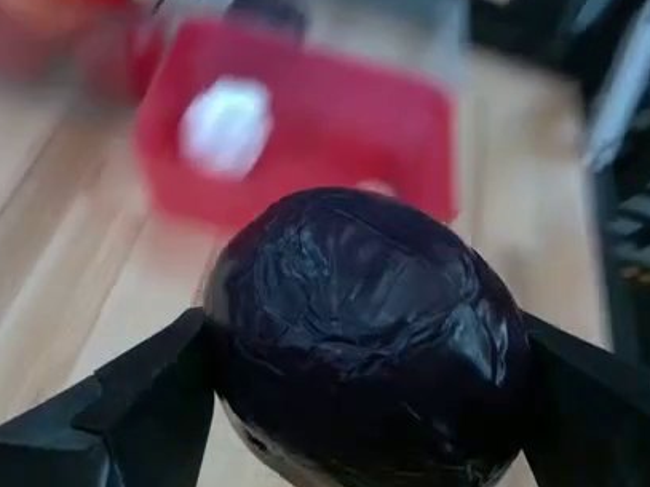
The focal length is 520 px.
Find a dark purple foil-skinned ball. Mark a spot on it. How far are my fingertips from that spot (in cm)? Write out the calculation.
Where the fingertips would meet: pixel (358, 337), depth ≈ 11.0 cm
Dark purple foil-skinned ball: pixel (374, 360), depth ≈ 7.7 cm
Ahead = object depth - fingertip depth = 7.7 - 11.0 = -3.3 cm
Right of the fingertips ≈ -0.1 cm
Down from the fingertips ≈ -0.2 cm
Straight-line distance = √(ahead² + right² + down²) = √((-3.3)² + (-0.1)² + (-0.2)²) = 3.3 cm
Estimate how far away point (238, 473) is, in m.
0.256
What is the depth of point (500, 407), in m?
0.079
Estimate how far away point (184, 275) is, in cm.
30.5
